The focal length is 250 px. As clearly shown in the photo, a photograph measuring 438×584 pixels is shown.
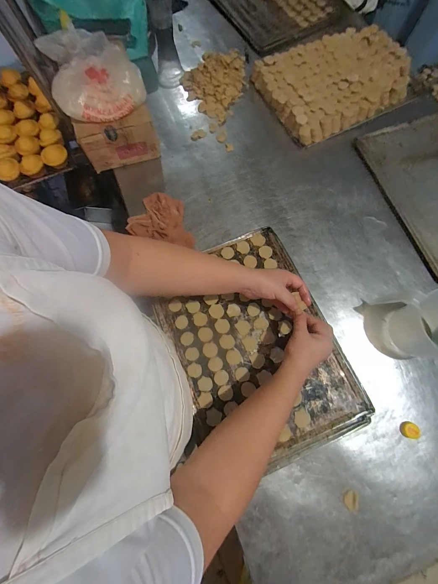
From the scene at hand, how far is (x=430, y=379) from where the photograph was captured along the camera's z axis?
0.537m

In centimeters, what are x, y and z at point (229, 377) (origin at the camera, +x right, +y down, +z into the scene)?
(2.2, 18.2, 53.2)

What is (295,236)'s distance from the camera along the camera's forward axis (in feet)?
2.145

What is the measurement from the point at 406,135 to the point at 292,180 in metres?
0.358

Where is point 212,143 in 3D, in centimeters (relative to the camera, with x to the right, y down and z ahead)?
(-1.9, -43.1, 72.8)

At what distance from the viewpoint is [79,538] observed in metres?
0.156

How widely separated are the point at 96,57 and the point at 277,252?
628mm

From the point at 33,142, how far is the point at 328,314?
89.1 centimetres

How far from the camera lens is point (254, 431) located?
14.29 inches

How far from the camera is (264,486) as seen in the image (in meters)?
0.488

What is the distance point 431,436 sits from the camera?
50.2 cm

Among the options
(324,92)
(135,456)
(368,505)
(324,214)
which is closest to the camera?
(135,456)

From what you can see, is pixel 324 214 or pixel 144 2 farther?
pixel 144 2

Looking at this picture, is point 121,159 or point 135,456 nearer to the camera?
point 135,456

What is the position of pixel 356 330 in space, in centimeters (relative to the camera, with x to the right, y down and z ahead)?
(31.8, 9.0, 57.8)

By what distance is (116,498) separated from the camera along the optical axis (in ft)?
0.604

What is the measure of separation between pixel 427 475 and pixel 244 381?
0.391 metres

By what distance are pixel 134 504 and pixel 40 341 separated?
0.145m

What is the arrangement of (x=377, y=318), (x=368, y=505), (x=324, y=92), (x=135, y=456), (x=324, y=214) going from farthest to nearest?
(x=324, y=92) > (x=324, y=214) > (x=377, y=318) > (x=368, y=505) > (x=135, y=456)

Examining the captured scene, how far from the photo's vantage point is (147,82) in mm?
819

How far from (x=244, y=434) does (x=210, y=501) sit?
0.090 m

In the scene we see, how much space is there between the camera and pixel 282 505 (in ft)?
1.572

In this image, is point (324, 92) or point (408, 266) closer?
point (408, 266)
